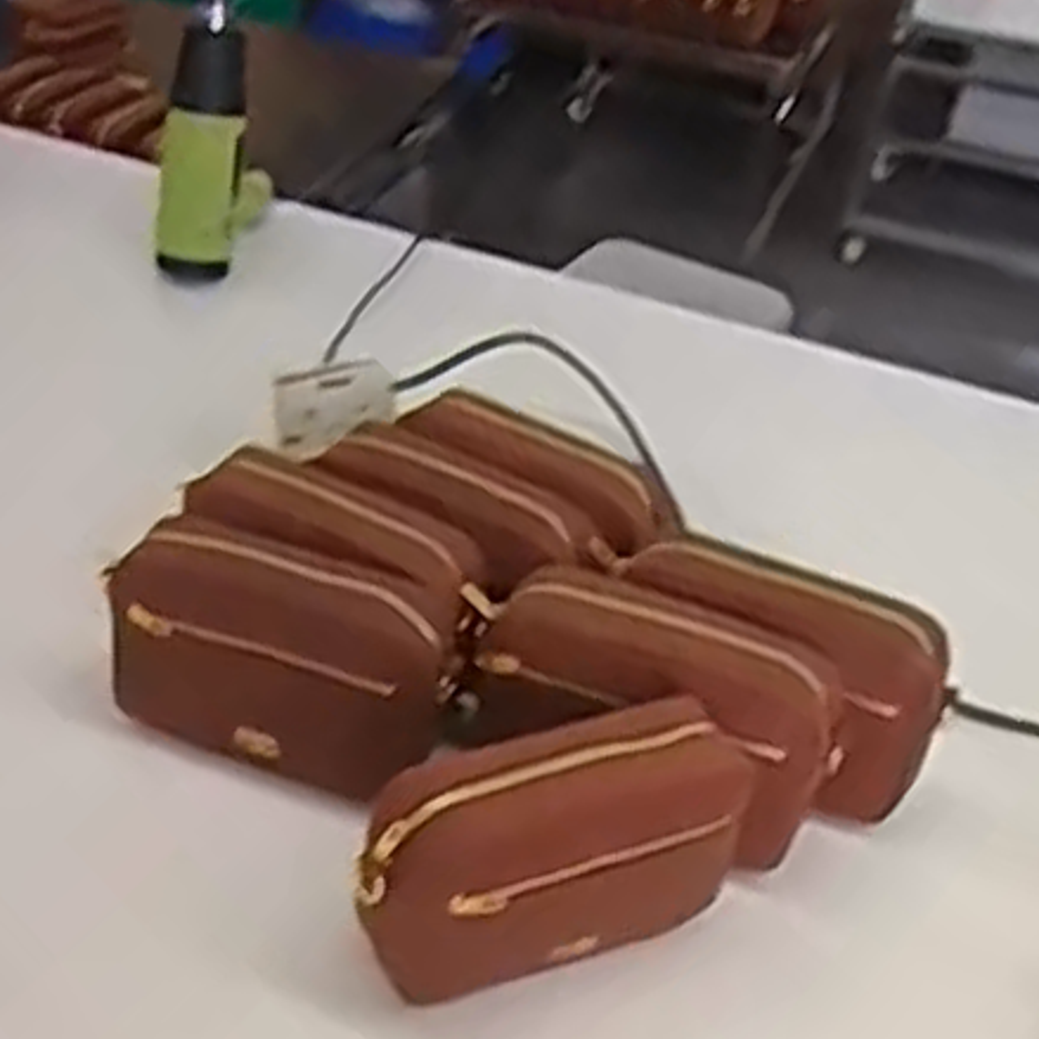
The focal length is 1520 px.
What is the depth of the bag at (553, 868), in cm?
76.1
